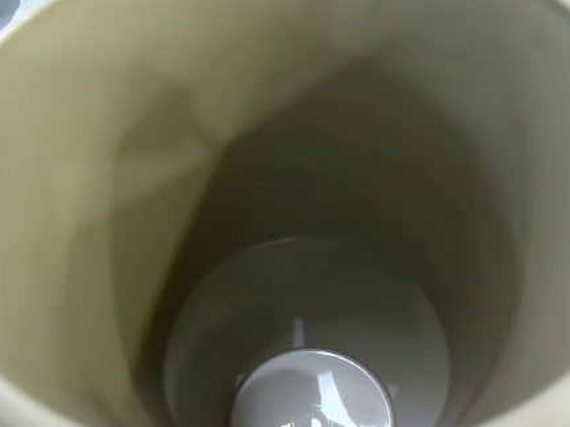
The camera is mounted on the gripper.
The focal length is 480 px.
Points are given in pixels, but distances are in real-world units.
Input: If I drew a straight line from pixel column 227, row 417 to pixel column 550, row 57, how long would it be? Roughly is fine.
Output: approximately 133mm
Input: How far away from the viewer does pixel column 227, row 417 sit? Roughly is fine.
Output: approximately 142mm
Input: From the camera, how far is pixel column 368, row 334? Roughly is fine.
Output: approximately 144mm
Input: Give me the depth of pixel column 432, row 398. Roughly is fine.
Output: approximately 128mm
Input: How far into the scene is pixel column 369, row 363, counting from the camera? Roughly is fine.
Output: approximately 143mm
